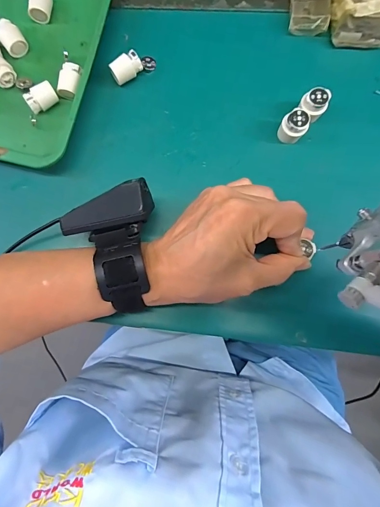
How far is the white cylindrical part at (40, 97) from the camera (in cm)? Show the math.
Edge pixels: (28, 105), (54, 89)
Real span ≈ 2.8 cm
Apparent span = √((54 − 28)² + (105 − 89)²) = 31 px
Focal length ≈ 320 px
Depth = focal length × real span ÷ apparent span = 320 × 2.8 ÷ 31 = 28.9 cm
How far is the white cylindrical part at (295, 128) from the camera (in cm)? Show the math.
Edge pixels: (278, 140), (307, 112)
Real span ≈ 3.4 cm
Apparent span = √((307 − 278)² + (140 − 112)²) = 40 px
Depth = focal length × real span ÷ apparent span = 320 × 3.4 ÷ 40 = 27.2 cm
